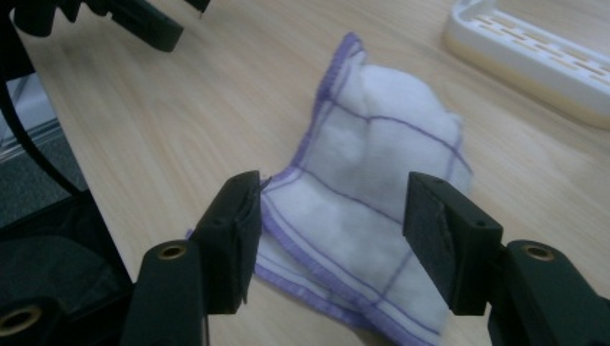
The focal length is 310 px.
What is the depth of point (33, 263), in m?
0.251
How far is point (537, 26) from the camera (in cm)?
29.9
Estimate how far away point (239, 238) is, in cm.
7.2
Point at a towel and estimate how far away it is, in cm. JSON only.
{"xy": [337, 257], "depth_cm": 15.4}
